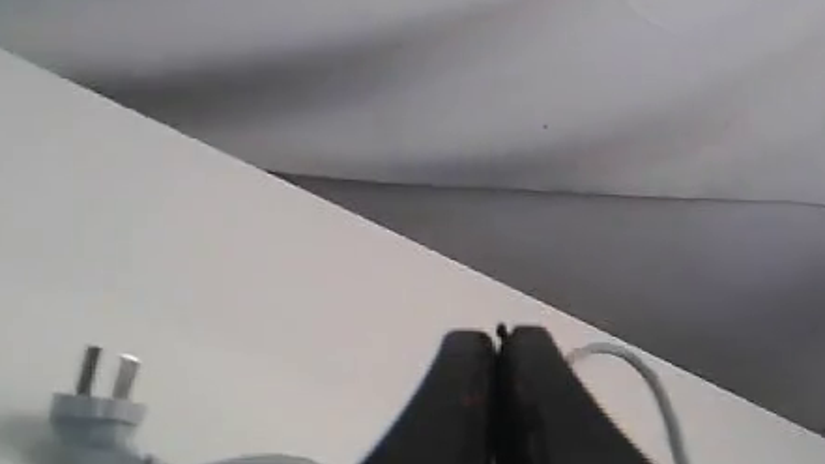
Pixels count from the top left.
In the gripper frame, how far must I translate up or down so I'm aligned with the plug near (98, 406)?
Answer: 5.4 inches down.
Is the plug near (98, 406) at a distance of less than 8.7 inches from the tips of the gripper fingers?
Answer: No.
